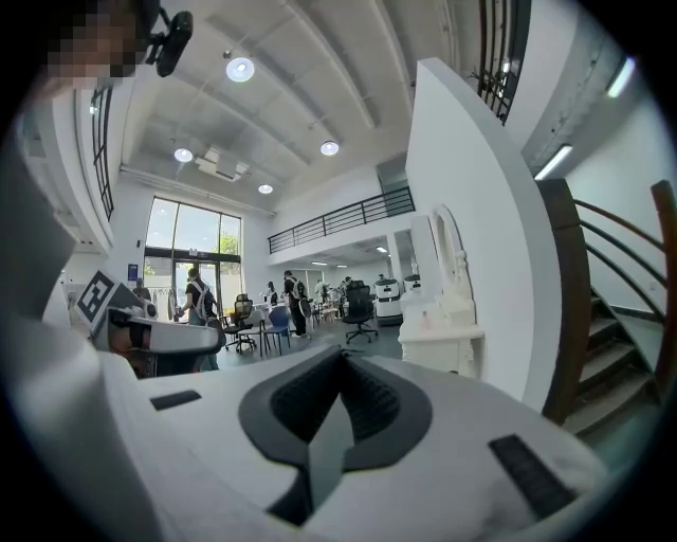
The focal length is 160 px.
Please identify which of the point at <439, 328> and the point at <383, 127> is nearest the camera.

Closer: the point at <439, 328>

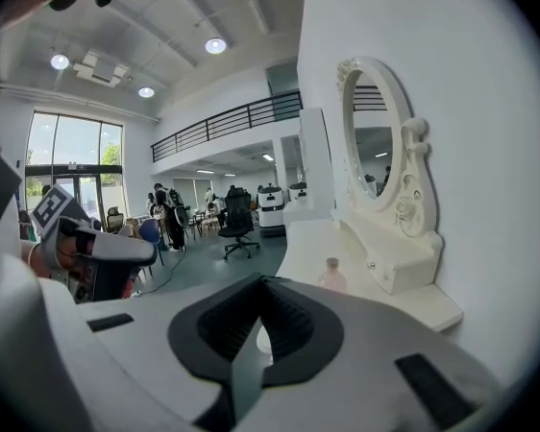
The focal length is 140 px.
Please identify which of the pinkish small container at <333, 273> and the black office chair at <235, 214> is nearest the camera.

Closer: the pinkish small container

